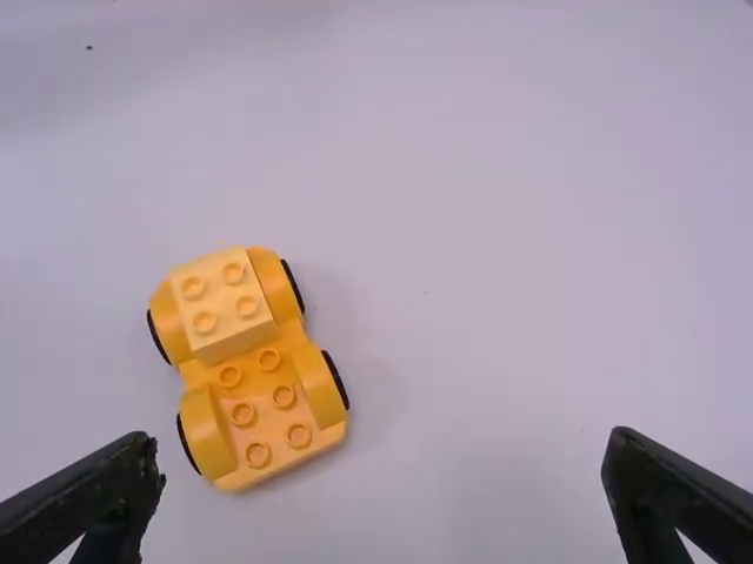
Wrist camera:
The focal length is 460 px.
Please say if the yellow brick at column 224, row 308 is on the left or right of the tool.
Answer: Left.
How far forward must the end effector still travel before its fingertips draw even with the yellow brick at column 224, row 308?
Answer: 8.3 cm.
